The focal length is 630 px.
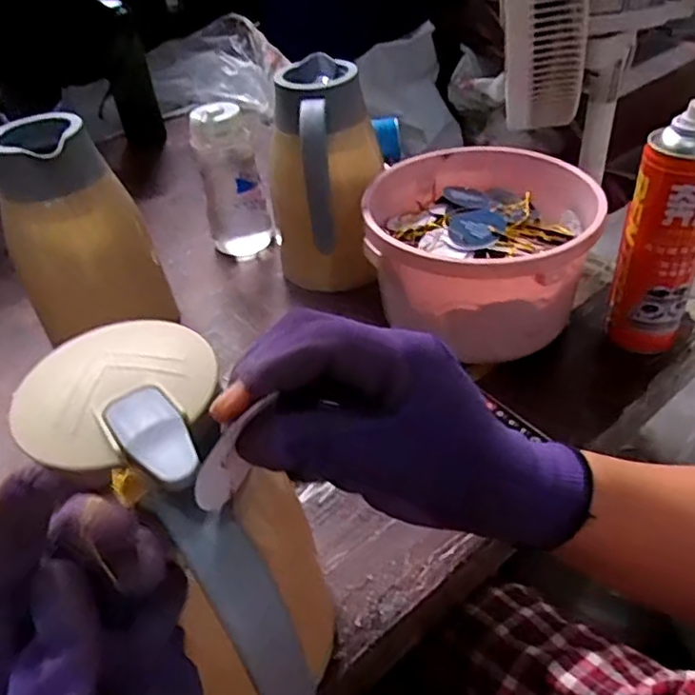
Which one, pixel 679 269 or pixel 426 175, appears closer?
pixel 679 269

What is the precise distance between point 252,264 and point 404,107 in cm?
198.3

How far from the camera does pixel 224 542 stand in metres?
0.246

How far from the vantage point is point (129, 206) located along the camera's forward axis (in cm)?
64.7

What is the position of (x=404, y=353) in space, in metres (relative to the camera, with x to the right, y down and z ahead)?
(0.022, 0.002, 0.246)

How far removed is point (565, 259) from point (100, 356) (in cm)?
39.1

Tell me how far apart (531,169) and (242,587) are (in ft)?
1.845

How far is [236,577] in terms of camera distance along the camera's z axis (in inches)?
9.59

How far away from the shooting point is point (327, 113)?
0.629 meters

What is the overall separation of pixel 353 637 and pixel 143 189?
95.4 centimetres

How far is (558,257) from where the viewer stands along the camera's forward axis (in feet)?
1.709

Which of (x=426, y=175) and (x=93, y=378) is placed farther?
(x=426, y=175)

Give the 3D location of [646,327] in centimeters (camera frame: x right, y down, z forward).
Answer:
(28.2, -1.9, 59.2)

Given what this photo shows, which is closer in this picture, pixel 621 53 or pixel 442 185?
pixel 442 185

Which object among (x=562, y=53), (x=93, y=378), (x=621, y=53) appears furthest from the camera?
(x=621, y=53)

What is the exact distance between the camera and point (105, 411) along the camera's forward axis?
9.96 inches

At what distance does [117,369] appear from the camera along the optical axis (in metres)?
0.270

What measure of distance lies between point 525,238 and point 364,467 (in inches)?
16.83

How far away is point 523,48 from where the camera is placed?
0.805m

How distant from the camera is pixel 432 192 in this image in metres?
0.709

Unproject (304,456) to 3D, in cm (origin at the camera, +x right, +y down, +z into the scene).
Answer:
(-1.6, 4.1, 23.7)

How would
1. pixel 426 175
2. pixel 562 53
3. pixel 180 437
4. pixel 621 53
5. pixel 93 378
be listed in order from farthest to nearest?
pixel 621 53, pixel 562 53, pixel 426 175, pixel 93 378, pixel 180 437

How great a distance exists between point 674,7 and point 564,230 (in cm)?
43.3
